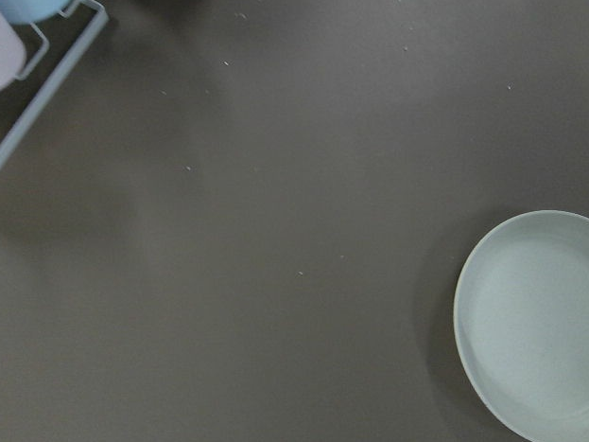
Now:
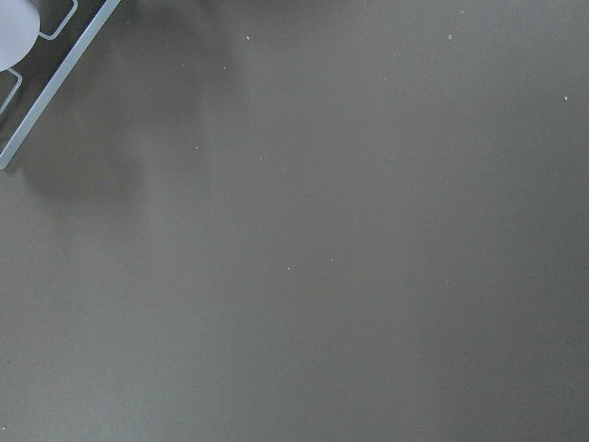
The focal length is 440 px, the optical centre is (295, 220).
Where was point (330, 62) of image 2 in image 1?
[306, 78]
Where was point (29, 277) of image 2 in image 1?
[10, 337]
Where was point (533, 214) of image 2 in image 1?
[511, 186]
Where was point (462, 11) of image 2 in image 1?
[410, 27]
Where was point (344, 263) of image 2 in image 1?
[356, 259]
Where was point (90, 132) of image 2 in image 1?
[70, 167]
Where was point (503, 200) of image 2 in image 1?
[483, 177]
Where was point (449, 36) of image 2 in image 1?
[405, 47]
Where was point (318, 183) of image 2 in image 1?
[316, 186]
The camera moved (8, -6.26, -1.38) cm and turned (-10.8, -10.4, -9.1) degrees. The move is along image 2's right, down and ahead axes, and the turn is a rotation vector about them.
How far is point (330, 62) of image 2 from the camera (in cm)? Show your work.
Same point in image 1: (306, 78)
Lens distortion: small
Corrected for the turn = (306, 78) rotated by (10.8, 10.4, 9.1) degrees = (424, -15)
Parallax in x = 424 − 330 = 94 px
Pixels from centre = 424 − 295 = 129 px
Depth = (focal length × move right − pixels from centre × move ahead) / parallax = (440 × 8 − 129 × (-1.38)) / 94 = (3520 − (-178.02)) / 94 = 3698.02 / 94 = 39.3 cm
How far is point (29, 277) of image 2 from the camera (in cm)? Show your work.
Same point in image 1: (10, 337)
Lens distortion: small
Corrected for the turn = (10, 337) rotated by (10.8, 10.4, 9.1) degrees = (110, 210)
Parallax in x = 110 − 29 = 81 px
Pixels from centre = 110 − 295 = -185 px
Depth = (focal length × move right − pixels from centre × move ahead) / parallax = (440 × 8 − (-185) × (-1.38)) / 81 = (3520 − 255.3) / 81 = 3264.7 / 81 = 40.3 cm
